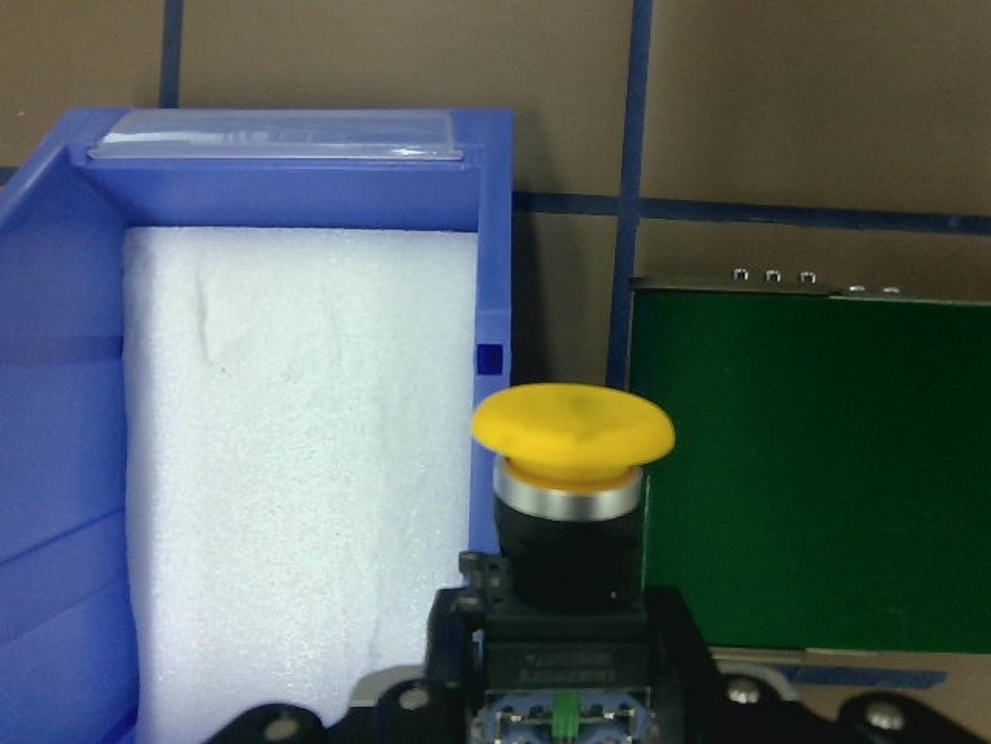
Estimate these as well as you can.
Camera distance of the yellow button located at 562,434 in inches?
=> 5.5 inches.
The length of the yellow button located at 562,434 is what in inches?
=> 1.6 inches.
